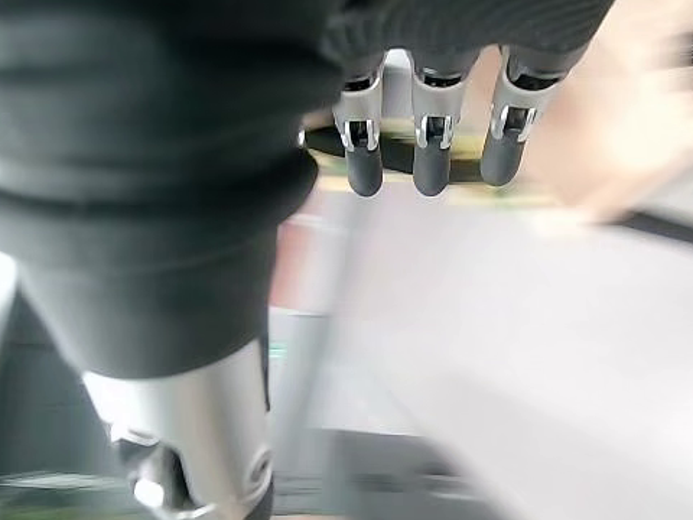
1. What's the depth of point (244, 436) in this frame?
8.0 centimeters
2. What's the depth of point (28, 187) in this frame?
5.5 centimeters
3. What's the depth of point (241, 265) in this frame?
6.4 centimeters
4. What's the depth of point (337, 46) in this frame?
7.1 centimeters
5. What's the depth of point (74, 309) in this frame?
6.2 centimeters
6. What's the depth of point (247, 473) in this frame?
8.4 centimeters
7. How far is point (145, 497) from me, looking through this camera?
8.0 centimeters
